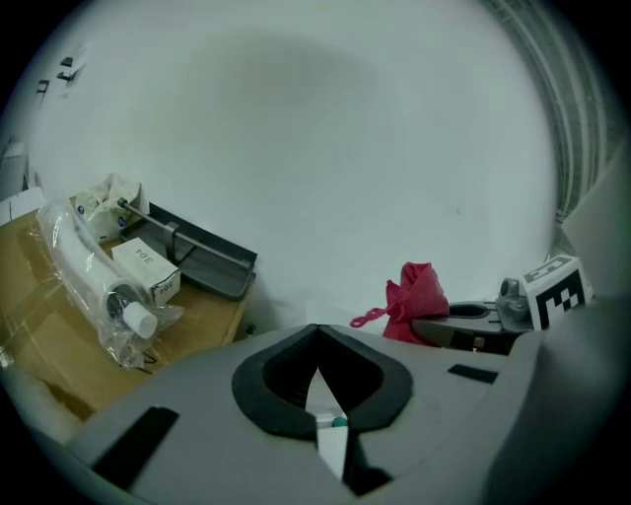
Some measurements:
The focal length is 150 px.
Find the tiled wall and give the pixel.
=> I can't see the tiled wall here.
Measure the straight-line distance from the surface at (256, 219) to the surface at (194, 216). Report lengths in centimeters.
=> My estimate is 14cm.
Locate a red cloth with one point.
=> (416, 299)
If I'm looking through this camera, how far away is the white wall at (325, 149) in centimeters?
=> It's about 24cm away.
